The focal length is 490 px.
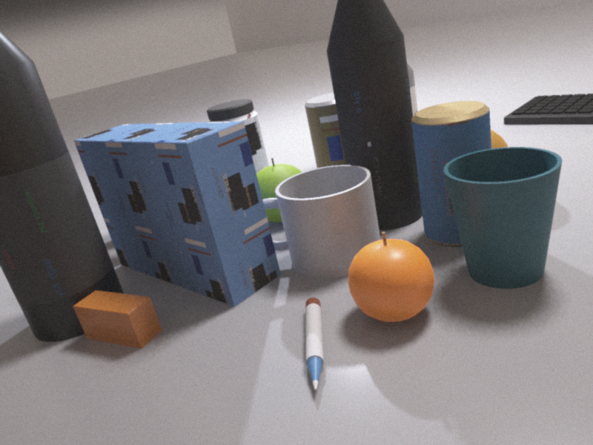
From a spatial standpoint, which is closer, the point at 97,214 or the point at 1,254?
the point at 1,254

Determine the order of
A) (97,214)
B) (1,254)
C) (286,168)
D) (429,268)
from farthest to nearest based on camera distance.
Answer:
(97,214), (286,168), (1,254), (429,268)

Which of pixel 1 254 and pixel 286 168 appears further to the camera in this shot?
pixel 286 168

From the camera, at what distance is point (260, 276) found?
0.46 metres

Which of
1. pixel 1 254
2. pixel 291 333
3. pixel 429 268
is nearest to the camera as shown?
pixel 429 268

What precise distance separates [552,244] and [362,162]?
0.620 feet

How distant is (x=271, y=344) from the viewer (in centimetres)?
37.7

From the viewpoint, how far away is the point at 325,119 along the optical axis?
67.9cm

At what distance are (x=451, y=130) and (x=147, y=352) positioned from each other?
310mm

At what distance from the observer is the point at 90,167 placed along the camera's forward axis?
1.711 ft

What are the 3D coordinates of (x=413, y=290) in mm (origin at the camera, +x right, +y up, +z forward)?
(82, -47, 342)

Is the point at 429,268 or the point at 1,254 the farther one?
the point at 1,254

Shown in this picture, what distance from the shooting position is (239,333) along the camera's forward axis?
15.73 inches

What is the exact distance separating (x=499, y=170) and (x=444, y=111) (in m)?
0.07

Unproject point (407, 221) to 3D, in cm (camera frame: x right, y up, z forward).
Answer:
(11.7, 0.1, 51.9)

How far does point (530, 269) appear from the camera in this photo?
37.2 centimetres

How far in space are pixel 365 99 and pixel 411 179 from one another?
98mm

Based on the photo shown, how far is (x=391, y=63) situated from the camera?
0.46 metres

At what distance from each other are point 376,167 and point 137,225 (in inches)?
9.85

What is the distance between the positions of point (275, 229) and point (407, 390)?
12.18 inches

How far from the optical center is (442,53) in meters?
1.76

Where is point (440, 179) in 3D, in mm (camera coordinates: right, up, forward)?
(126, 38, 433)

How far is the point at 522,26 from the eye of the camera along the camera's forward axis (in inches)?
80.94
